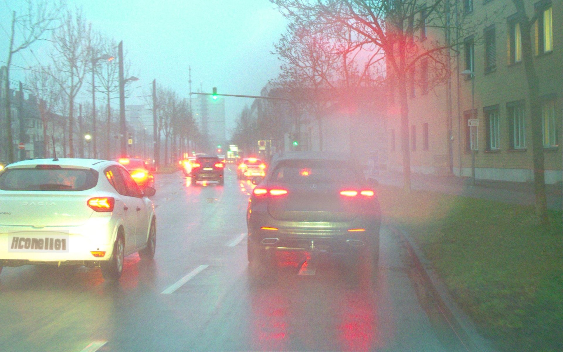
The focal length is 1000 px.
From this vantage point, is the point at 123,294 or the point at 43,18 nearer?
the point at 123,294

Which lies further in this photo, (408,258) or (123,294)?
(408,258)

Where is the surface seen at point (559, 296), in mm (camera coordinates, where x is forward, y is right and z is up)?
(9713, 2700, -1190)

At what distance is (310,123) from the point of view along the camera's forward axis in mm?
13138

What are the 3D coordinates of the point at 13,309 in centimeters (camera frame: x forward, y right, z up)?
(1116, -296, -152)

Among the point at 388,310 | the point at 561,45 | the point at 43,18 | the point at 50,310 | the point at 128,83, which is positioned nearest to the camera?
the point at 50,310

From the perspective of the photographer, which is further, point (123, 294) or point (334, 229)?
point (334, 229)

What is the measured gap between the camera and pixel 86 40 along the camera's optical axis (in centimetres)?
4287

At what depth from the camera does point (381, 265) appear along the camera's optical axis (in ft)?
42.9

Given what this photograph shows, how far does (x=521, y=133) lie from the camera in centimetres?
4231

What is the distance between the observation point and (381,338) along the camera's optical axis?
42.6 feet

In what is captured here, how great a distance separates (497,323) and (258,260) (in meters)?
5.05

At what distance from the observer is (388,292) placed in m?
13.0

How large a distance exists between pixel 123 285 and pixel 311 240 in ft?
9.19

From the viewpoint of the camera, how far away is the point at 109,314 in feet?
37.0

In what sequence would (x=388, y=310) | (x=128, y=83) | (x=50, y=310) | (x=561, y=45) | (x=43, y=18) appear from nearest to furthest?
(x=50, y=310) < (x=388, y=310) < (x=43, y=18) < (x=561, y=45) < (x=128, y=83)

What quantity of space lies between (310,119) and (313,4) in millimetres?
17903

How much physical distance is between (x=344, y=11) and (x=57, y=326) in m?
20.4

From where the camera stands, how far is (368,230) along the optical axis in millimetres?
13016

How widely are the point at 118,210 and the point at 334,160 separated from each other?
3.08m

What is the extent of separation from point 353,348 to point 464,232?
190 inches

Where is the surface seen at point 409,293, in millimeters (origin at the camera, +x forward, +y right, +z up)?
(12939, 1670, -1542)

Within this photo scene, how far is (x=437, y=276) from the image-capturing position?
12746 mm
